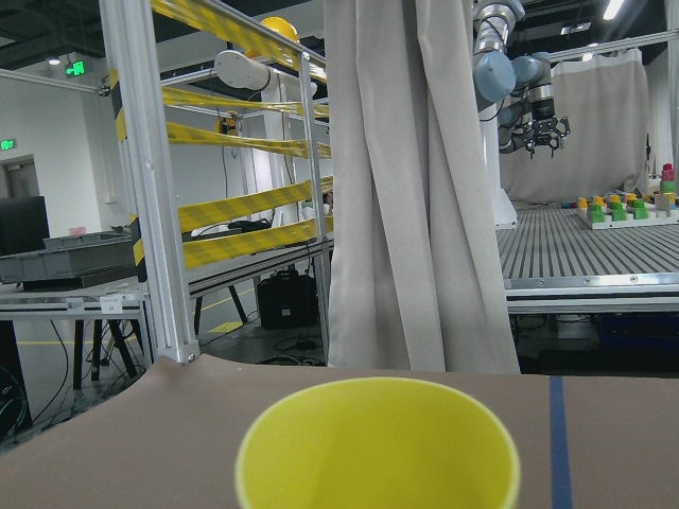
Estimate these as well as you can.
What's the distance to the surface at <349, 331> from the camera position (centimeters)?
about 108.1 cm

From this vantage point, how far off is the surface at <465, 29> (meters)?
about 0.972 m

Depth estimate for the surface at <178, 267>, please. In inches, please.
about 21.6 in

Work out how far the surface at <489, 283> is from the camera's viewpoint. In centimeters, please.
about 94.9 cm

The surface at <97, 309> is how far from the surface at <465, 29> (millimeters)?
about 1255 mm

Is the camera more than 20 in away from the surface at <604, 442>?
nope

